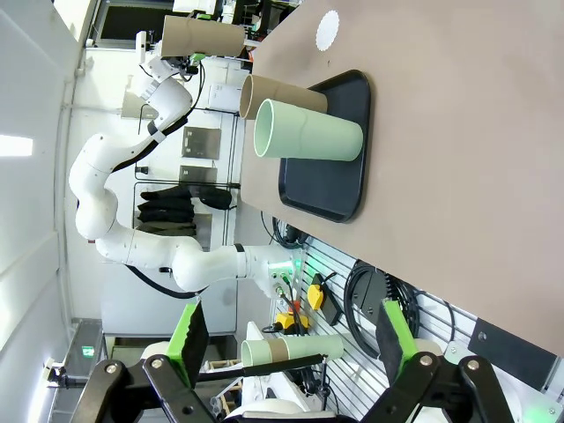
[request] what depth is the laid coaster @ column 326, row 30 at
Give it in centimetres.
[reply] 60.3
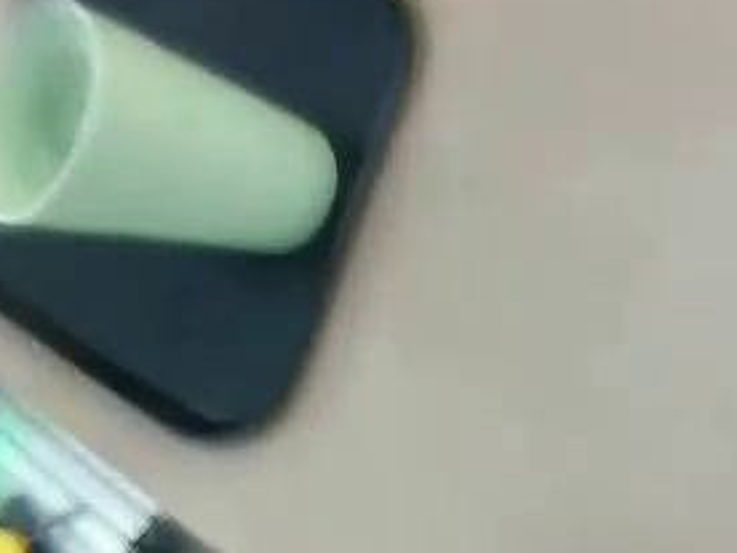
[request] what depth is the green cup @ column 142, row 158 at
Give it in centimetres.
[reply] 35.4
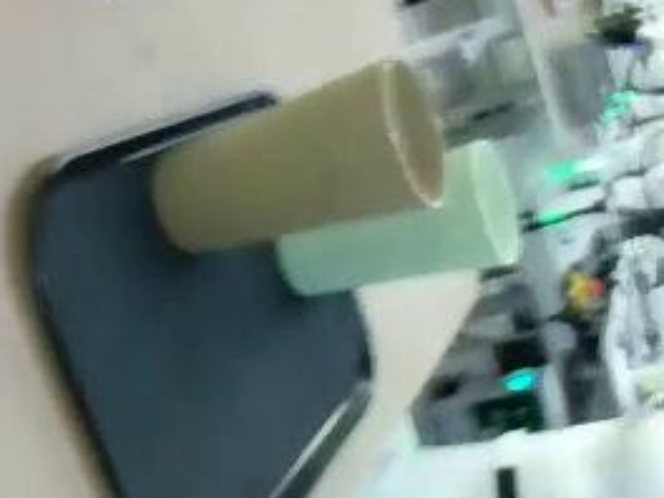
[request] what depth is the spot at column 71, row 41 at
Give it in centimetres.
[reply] 49.6
